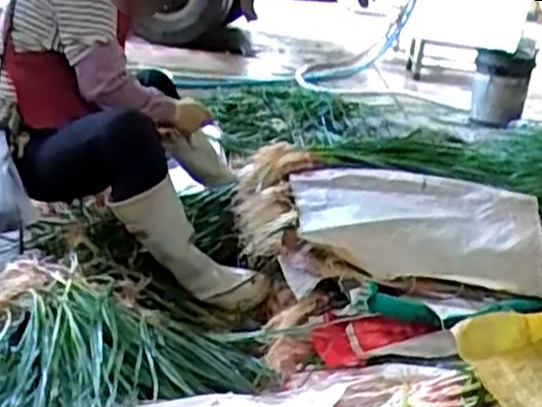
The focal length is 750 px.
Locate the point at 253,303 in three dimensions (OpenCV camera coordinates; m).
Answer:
(-0.037, 0.210, 1.569)

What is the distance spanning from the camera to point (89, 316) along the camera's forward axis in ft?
3.896

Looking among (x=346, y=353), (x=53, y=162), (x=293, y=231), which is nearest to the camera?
(x=346, y=353)

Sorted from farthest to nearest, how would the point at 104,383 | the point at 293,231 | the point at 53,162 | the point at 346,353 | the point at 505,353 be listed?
the point at 53,162 → the point at 293,231 → the point at 346,353 → the point at 104,383 → the point at 505,353

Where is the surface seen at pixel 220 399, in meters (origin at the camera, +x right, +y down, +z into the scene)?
(-0.067, 0.259, 0.989)

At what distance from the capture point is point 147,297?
5.142ft

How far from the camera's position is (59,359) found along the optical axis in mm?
1056

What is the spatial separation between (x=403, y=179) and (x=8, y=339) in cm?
93.4

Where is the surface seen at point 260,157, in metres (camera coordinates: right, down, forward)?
(-0.026, -0.108, 1.757)

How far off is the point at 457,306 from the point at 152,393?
0.616 meters

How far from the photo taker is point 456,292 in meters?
1.408

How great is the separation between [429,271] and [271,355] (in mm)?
373

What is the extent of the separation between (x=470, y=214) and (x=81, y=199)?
0.903 meters

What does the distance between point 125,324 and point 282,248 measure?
1.348 ft

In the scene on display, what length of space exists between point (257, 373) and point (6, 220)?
0.642 metres

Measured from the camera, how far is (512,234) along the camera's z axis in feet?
5.132

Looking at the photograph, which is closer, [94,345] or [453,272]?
[94,345]

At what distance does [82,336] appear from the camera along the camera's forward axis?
1090 mm

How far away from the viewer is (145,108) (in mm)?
1783

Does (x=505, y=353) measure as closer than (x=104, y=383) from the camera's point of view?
Yes

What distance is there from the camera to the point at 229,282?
155.0 cm

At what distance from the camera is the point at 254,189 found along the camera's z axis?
1714 millimetres

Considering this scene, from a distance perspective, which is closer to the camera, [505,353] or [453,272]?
[505,353]
